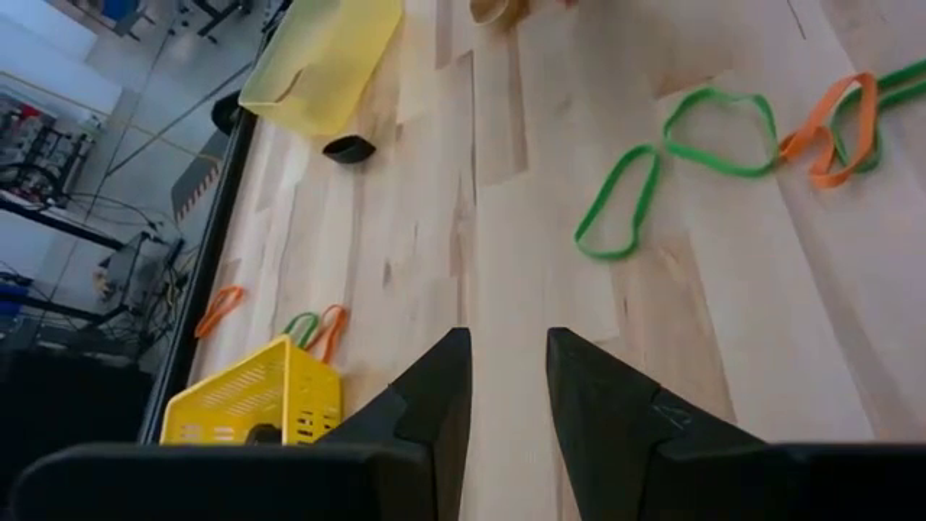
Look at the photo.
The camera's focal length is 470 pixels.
Is the bright yellow basket seen at (x=287, y=375) on the left or right of the gripper as seen in the photo?

Left

Along the gripper's pointing direction, how far is the fingertip plane from the bright yellow basket seen at (x=287, y=375)? I need it in millimetres.

159 mm

in my own camera frame should I move up or down so I'm pointing straight at the bright yellow basket seen at (x=287, y=375)

Down

